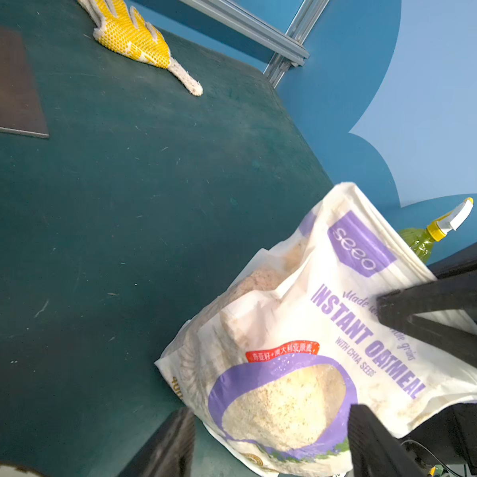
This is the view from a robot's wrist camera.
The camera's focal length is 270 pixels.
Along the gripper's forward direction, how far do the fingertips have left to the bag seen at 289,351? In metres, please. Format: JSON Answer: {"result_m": 0.04}
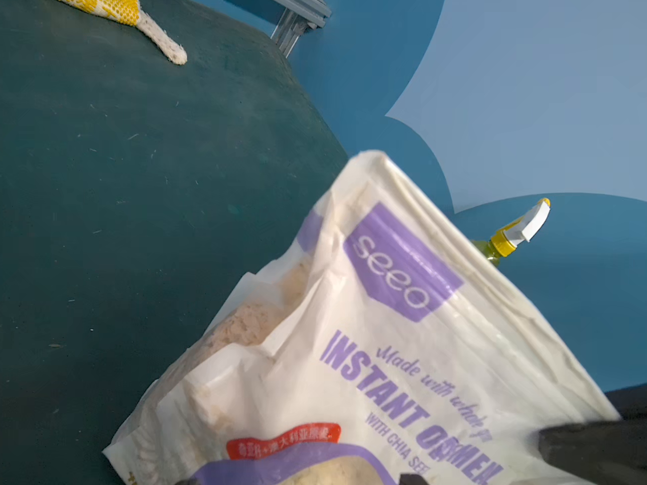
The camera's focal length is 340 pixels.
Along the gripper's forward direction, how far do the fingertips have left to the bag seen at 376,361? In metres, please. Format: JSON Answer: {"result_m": 0.02}
